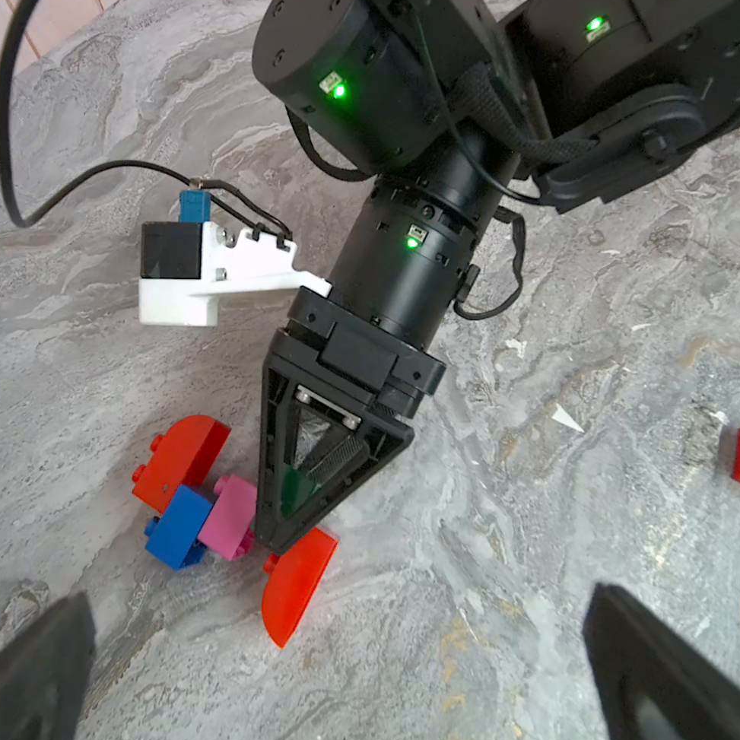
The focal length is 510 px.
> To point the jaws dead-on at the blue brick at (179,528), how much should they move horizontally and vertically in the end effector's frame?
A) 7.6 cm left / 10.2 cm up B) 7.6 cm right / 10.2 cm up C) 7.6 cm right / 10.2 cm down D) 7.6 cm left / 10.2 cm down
D)
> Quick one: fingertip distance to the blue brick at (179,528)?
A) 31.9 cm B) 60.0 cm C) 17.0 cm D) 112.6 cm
C)
